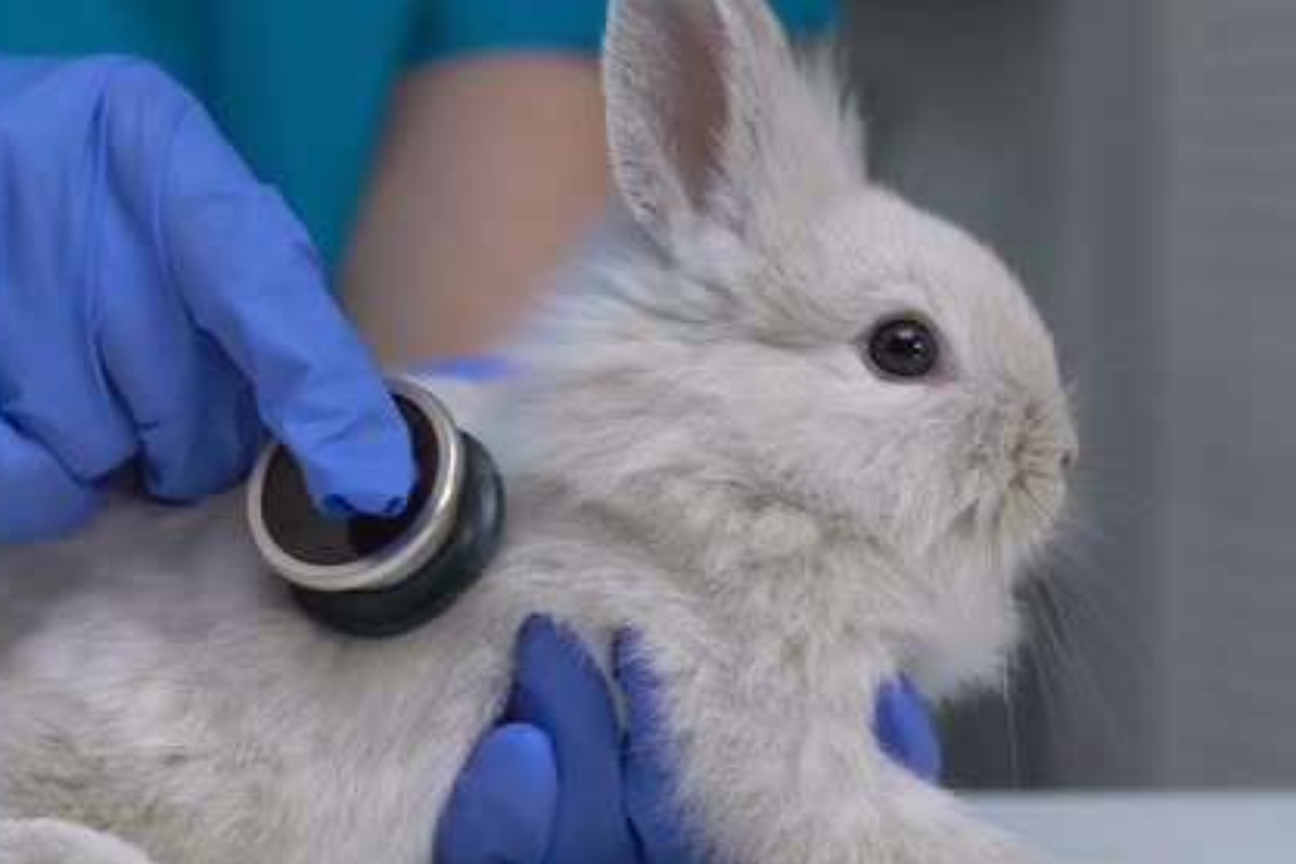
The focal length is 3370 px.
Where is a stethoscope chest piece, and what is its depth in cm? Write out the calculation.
Pixel: (383, 548)
Edge pixels: (271, 570), (501, 486)
Size in pixels = sqrt((501 - 271)**2 + (570 - 486)**2) = 245 px
True size ~ 4.5 cm
Depth = focal length * true size / size in pixels = 3370 * 4.5 / 245 = 61.9 cm
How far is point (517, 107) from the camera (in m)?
0.875
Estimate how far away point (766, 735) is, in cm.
62.4
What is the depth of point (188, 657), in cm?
63.9
